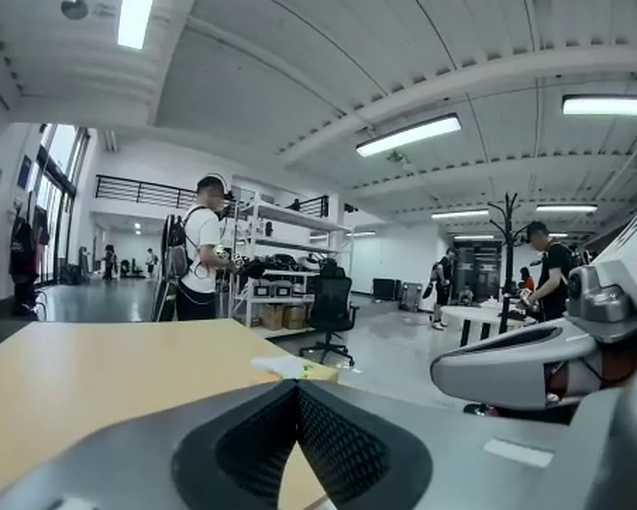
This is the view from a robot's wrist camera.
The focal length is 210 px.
The box @ (305, 369) — depth? Approx. 0.37 m.
Is the surface at (336, 210) nearer the camera than the surface at (350, 147), or is it the reverse? The surface at (350, 147).
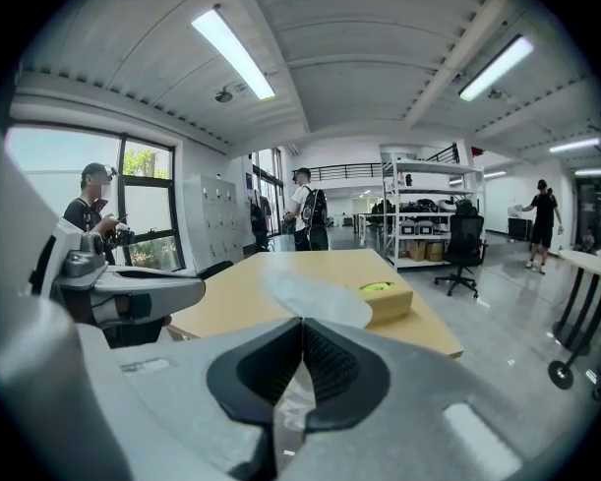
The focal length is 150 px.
The surface at (373, 170) — depth? Approx. 4.73 m.
Is the surface at (399, 250) nearer the camera than the surface at (250, 148), or is it the reverse? The surface at (399, 250).
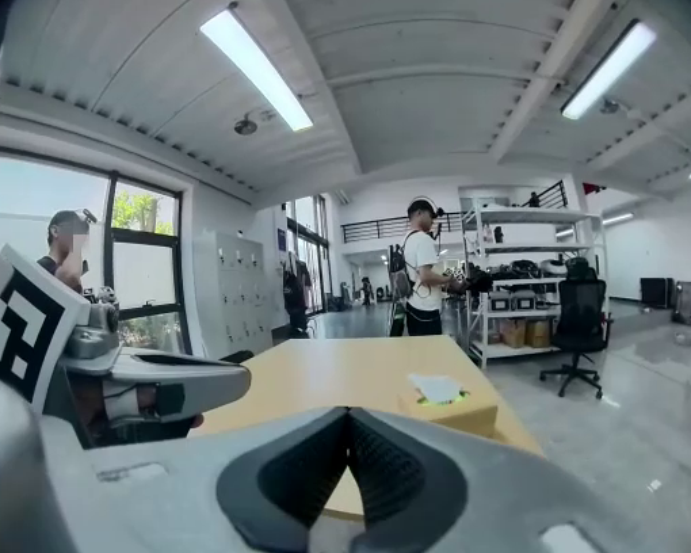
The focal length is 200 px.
The box @ (458, 408) — depth? Approx. 0.27 m.
Is the surface at (520, 221) nearer the camera than the surface at (308, 248), or is it the reverse? The surface at (520, 221).
